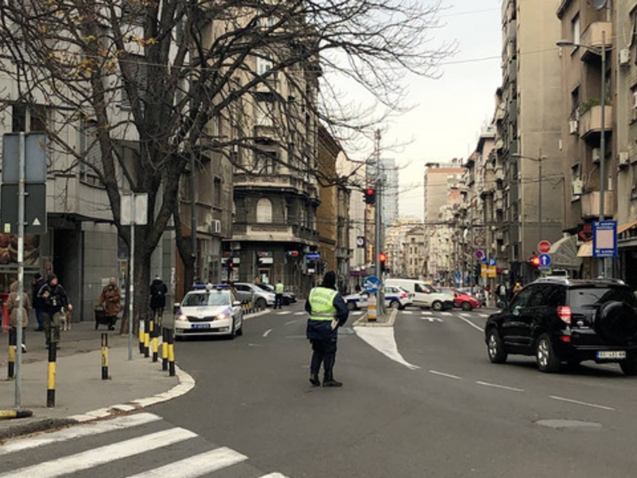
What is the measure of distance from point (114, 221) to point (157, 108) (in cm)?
375

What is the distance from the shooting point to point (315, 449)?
8.63 metres

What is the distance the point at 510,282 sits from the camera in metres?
75.4

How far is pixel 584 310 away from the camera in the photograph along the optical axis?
53.2ft

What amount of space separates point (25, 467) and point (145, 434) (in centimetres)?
196

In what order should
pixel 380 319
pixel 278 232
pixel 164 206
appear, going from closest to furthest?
pixel 164 206 → pixel 380 319 → pixel 278 232

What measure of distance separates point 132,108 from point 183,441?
14822 millimetres

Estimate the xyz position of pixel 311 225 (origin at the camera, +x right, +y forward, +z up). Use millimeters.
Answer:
(-641, 78795, 1202)

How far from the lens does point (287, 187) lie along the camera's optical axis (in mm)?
68643

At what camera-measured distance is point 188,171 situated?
4037 cm

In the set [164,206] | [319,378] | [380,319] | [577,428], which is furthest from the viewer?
[380,319]

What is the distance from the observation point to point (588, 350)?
16.0 meters

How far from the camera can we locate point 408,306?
2292 inches

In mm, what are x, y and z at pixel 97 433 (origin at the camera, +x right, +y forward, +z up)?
(-2508, 9620, -2208)

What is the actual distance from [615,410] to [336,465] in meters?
5.33

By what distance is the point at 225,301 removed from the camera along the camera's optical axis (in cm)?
2565

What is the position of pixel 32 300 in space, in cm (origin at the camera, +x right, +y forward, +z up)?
(-945, 2796, -204)

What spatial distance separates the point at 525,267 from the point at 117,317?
47491 millimetres

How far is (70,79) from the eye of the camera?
34.9ft

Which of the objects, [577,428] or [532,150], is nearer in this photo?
[577,428]

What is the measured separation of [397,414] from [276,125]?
44.6 ft

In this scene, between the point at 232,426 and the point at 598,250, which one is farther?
the point at 598,250

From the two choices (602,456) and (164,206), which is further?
(164,206)
